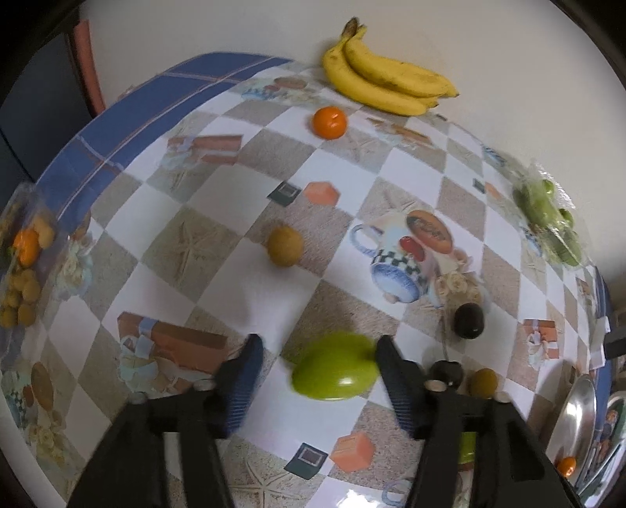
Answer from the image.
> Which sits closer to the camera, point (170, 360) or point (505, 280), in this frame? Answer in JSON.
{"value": "point (170, 360)"}
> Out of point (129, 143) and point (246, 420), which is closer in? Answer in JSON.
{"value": "point (246, 420)"}
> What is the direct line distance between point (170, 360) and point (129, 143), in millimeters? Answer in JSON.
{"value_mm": 270}
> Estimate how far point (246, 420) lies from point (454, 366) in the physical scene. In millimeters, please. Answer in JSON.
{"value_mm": 144}
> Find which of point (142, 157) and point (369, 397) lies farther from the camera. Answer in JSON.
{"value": "point (142, 157)"}
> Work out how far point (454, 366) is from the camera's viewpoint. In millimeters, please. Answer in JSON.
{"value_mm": 141}
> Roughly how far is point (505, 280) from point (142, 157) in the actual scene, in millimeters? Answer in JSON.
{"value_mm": 415}
